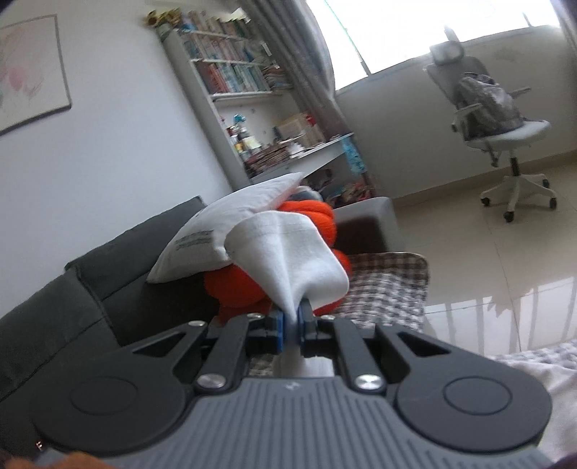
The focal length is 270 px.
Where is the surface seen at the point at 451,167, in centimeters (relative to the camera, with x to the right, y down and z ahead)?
(126.1, -56.5, 177.8)

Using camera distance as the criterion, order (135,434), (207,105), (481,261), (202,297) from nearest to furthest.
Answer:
(135,434) < (202,297) < (481,261) < (207,105)

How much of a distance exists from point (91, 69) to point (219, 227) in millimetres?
1140

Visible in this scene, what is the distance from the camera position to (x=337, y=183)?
201.9 cm

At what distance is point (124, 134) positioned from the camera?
96.0 centimetres

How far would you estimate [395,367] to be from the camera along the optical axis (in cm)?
6.8

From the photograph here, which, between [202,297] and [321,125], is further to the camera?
[321,125]

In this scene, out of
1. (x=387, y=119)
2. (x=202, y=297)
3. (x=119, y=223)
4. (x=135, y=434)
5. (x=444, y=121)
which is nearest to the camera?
(x=135, y=434)

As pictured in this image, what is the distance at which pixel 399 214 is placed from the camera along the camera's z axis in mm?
1983

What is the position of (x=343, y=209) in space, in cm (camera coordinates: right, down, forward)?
(17.1, -9.8, 84.3)

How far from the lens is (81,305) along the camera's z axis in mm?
569

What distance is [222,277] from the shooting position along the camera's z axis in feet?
1.931

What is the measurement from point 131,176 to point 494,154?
1767mm

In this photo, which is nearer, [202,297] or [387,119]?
[202,297]

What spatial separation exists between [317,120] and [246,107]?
0.565 m

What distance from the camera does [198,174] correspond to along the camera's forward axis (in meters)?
1.275

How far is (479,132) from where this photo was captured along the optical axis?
117.2 centimetres

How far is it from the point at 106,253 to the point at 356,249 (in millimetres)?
780

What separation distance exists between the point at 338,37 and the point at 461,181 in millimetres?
1521

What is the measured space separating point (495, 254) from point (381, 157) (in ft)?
4.182

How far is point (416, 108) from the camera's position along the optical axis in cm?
170.3

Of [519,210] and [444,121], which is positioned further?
[444,121]

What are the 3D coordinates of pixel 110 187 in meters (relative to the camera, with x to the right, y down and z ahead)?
(-0.715, -0.207, 0.881)
